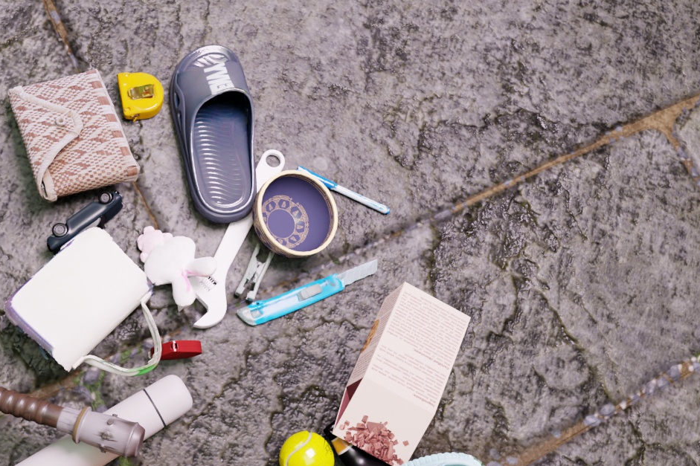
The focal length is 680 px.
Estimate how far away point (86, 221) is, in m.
0.840
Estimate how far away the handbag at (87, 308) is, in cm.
81.3
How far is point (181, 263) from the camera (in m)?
0.839
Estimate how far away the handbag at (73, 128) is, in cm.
86.6
